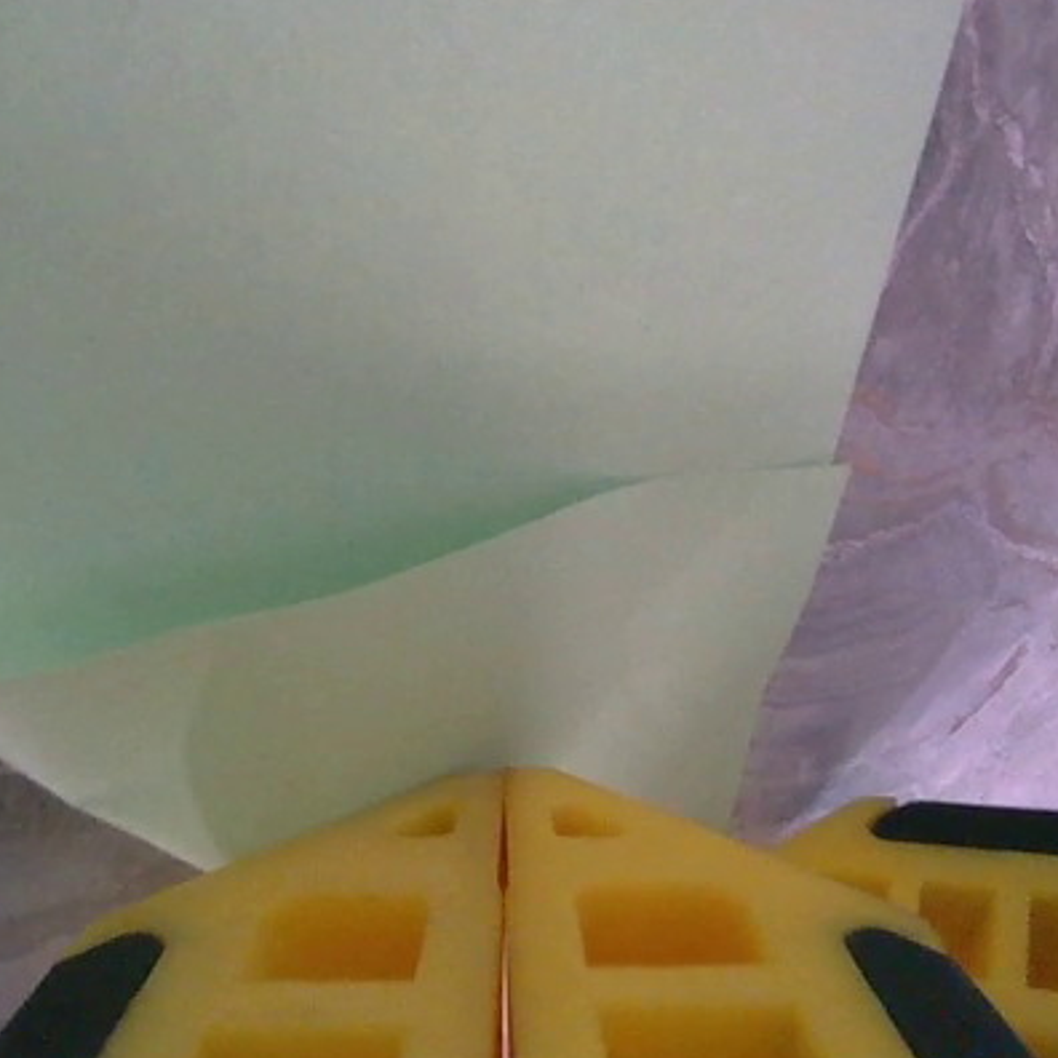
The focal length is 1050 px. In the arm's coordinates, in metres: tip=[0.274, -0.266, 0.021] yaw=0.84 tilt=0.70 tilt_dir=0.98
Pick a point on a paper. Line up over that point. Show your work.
Paper: pixel (231, 204)
Where the gripper would land: (450, 789)
Error right in the picture ≈ -0.018 m
Error up in the picture ≈ 0.056 m
Picture right, in the arm's axes = (cos(yaw), sin(yaw)) = (cos(0.84), sin(0.84)) = (0.667, 0.745)
Picture up, in the arm's axes = (-sin(yaw), cos(yaw)) = (-0.745, 0.667)
Move = error right · picture right + error up · picture up = -0.018 · (0.667, 0.745) + 0.056 · (-0.745, 0.667) = (-0.054, 0.024) m
New position = tip + move = (0.274, -0.266) + (-0.054, 0.024) = (0.220, -0.242) m
Distance to move = √((-0.054)² + 0.024²) = 0.059 m
Lined up before moving (within 0.02 m)? 0.059 ≥ 0.02, so no
